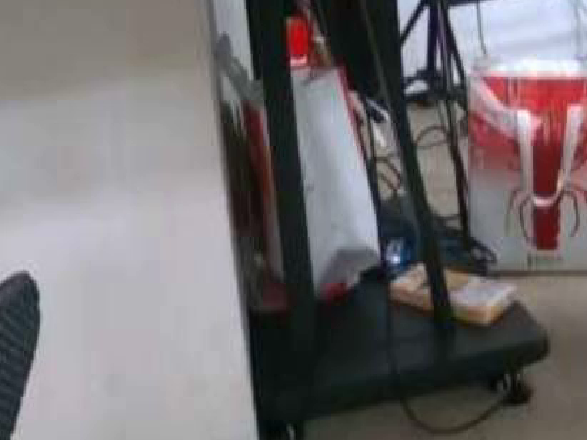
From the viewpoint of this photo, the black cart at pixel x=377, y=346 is 104.2 cm away.
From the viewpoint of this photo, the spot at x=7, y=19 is 76.8 cm away.
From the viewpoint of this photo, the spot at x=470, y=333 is 102.7 cm away.
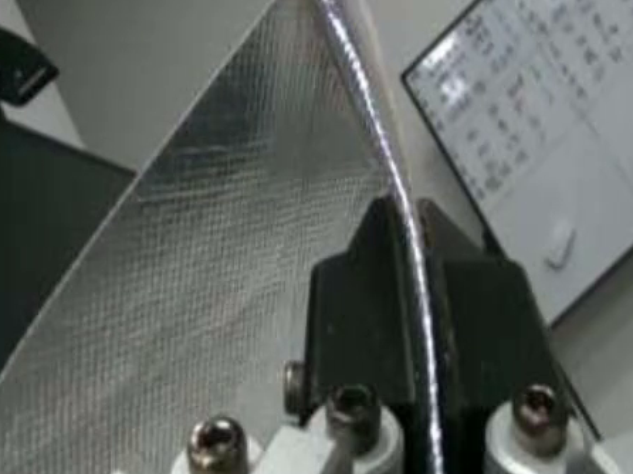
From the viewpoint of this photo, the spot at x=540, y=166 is 238.1 cm away.
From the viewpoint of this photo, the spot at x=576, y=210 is 234.8 cm away.
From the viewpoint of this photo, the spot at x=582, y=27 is 235.9 cm away.
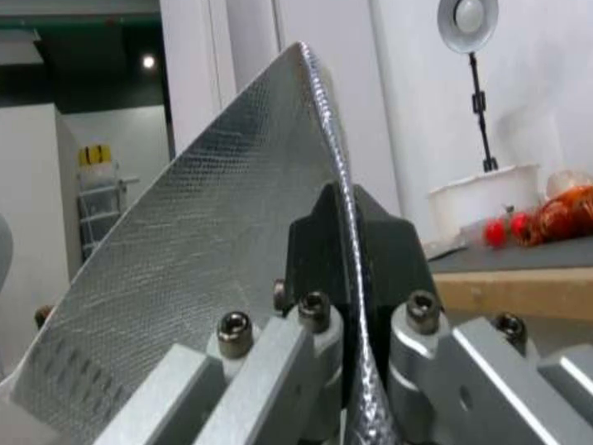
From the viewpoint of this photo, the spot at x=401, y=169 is 154.3 cm away.
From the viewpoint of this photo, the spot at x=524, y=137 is 101.6 cm away.
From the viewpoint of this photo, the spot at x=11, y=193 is 284.7 cm away.
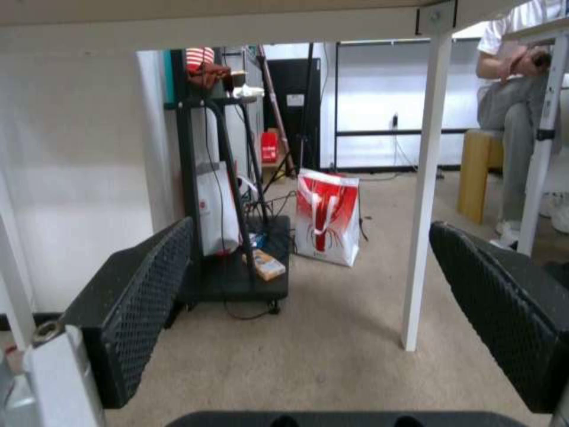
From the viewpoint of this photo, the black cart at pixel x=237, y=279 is 110.0 cm away.
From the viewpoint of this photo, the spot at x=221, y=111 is 98.0 cm away.
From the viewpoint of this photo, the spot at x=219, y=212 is 113.2 cm away.
